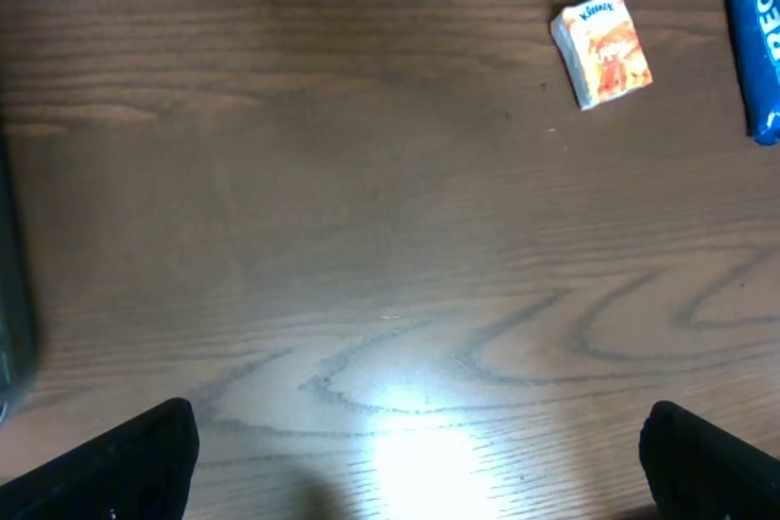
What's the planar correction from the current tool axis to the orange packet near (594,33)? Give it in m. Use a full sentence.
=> The sideways and vertical offset from the gripper's axis to the orange packet near (594,33) is 0.130m right and 0.072m up.
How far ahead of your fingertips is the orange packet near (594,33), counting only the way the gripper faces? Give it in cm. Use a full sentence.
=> For the fingertips to be even with the orange packet near (594,33), the arm must advance 31.0cm.
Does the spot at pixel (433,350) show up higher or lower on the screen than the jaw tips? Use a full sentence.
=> In the image, the spot at pixel (433,350) appears higher than the jaw tips.
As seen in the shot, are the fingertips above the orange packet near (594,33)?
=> No.
